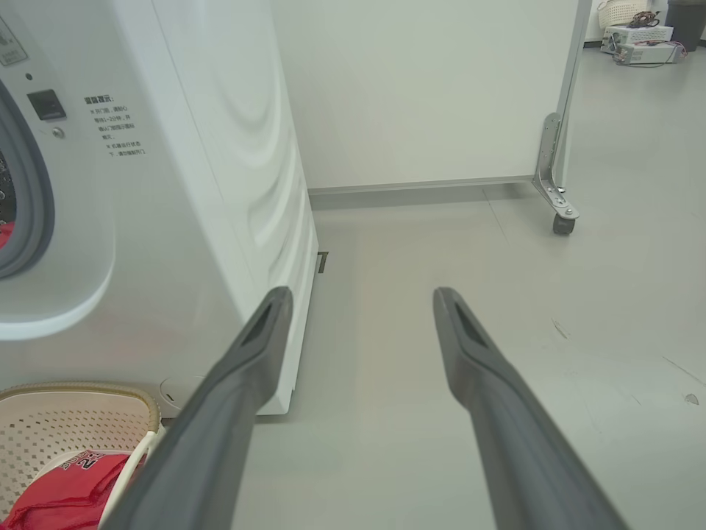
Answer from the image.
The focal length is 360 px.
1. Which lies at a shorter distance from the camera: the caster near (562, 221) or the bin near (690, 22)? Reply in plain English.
Comparing how far the caster near (562, 221) and the bin near (690, 22) are from the camera, the nearer is the caster.
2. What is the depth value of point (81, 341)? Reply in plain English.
The camera sees point (81, 341) at a depth of 41.9 centimeters.
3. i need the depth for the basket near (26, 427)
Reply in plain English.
The basket near (26, 427) has a depth from the camera of 47.1 centimeters.
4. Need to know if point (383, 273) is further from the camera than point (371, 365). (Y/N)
Y
